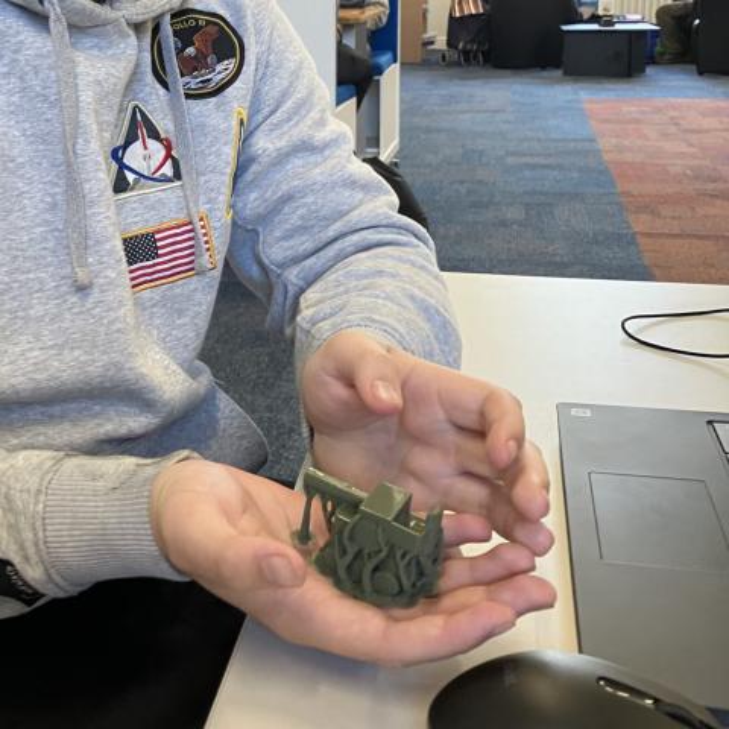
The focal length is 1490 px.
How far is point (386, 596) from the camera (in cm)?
65.2
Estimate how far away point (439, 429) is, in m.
0.731
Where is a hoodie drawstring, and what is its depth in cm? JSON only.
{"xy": [184, 140], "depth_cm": 89.7}
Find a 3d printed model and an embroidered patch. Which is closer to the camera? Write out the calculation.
3d printed model: pixel (374, 541), depth ≈ 65.3 cm
Embroidered patch: pixel (234, 157), depth ≈ 92.4 cm
Depths: 65.3 < 92.4
Closer to the camera: 3d printed model
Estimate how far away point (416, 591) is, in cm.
65.6
